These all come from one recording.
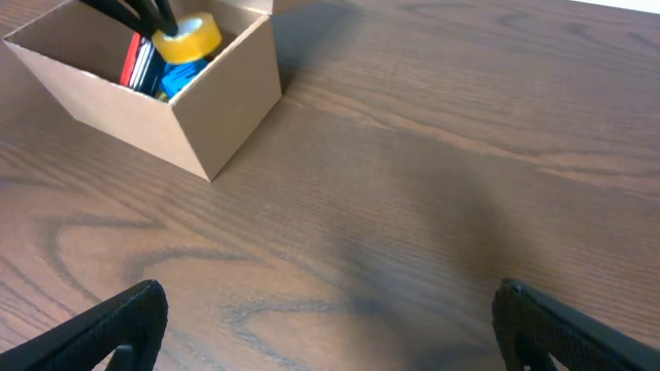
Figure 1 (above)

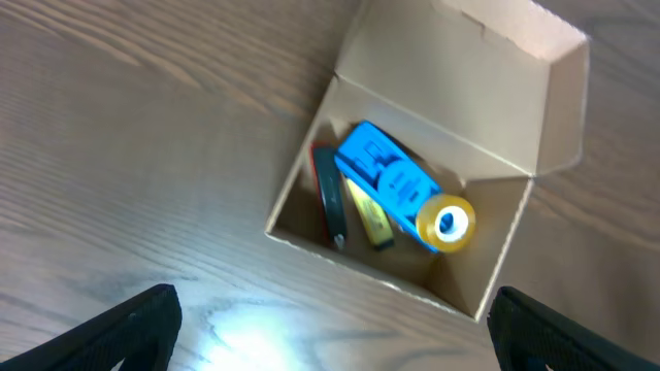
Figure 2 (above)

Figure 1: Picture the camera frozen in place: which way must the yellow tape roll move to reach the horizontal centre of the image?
right
